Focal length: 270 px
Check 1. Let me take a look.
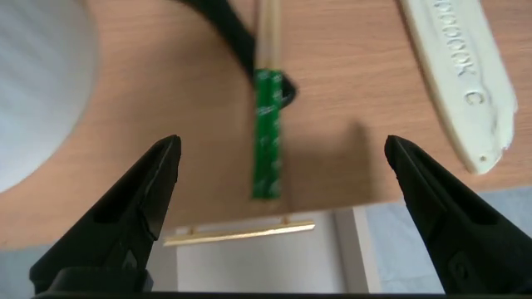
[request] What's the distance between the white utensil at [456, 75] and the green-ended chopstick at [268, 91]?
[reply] approx. 12.6 cm
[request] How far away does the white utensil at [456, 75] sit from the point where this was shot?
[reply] approx. 17.9 cm
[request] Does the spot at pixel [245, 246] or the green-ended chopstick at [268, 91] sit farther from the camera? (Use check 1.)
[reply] the spot at pixel [245, 246]
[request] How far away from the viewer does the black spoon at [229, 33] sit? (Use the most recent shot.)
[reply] approx. 19.3 cm
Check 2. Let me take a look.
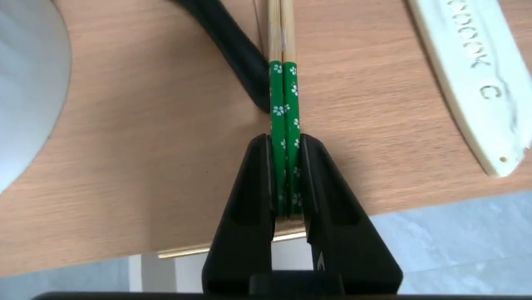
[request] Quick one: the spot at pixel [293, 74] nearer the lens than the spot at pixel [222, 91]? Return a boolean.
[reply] true
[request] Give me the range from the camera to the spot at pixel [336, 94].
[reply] approx. 17.5 cm
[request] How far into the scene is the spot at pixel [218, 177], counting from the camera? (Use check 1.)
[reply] approx. 17.8 cm
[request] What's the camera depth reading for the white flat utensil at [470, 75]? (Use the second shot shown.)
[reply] approx. 16.3 cm
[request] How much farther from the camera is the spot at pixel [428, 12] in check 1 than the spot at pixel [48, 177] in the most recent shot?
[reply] 3.4 cm
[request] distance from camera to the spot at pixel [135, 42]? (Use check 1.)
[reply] approx. 19.8 cm
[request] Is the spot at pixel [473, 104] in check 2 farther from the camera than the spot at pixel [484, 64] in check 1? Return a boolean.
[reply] false
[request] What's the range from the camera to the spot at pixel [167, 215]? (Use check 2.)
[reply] approx. 16.0 cm
